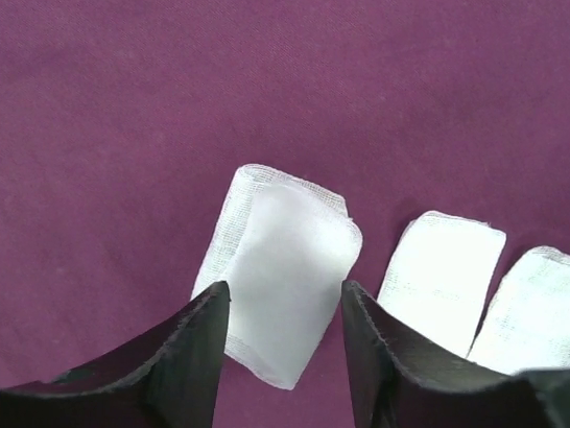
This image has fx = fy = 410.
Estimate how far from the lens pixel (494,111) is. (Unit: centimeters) Roughly 16.1 cm.
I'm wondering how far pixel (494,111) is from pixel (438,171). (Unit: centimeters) Best guess: 3.3 cm.
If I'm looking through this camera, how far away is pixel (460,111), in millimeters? Around 160 mm.
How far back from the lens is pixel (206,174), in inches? It's 6.3 in away.
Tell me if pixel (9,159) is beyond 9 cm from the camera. yes
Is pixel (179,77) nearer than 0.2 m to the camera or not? yes
